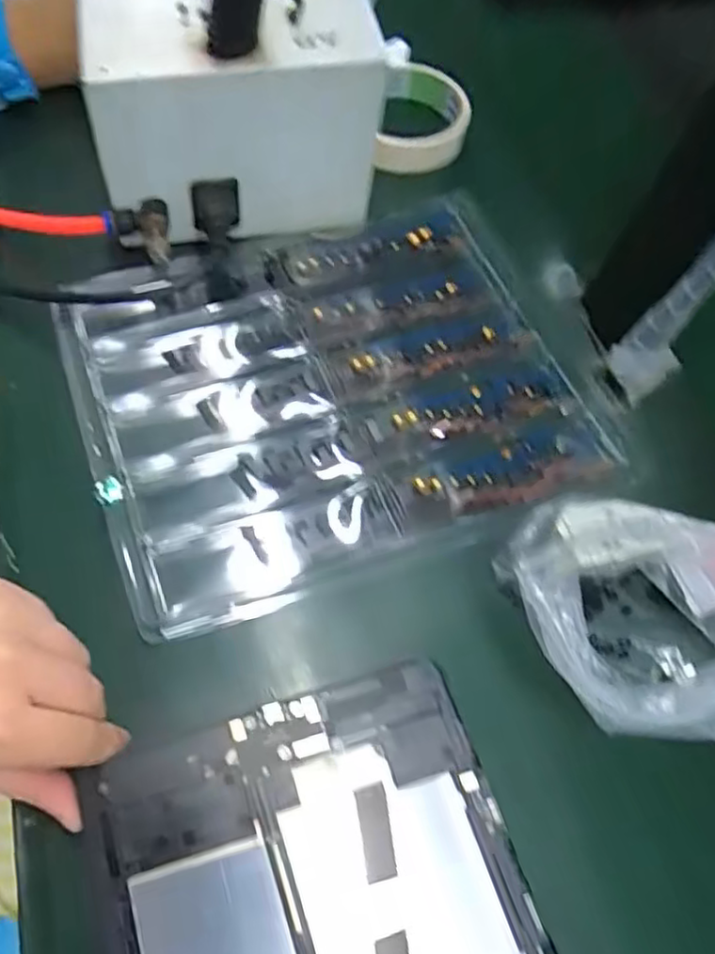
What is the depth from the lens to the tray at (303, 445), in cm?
36.6
